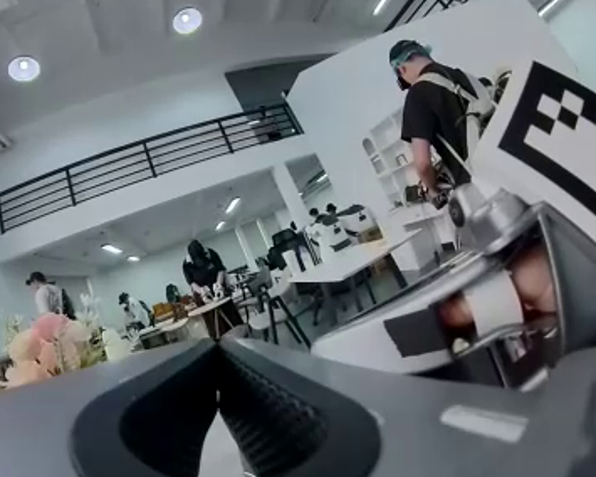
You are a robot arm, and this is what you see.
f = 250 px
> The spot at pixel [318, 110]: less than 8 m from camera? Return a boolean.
true
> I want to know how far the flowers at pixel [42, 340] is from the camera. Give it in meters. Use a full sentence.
The flowers at pixel [42, 340] lies at roughly 0.17 m from the camera.
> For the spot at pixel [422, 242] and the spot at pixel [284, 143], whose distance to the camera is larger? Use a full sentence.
Of the spot at pixel [422, 242] and the spot at pixel [284, 143], the more remote from the camera is the spot at pixel [284, 143].
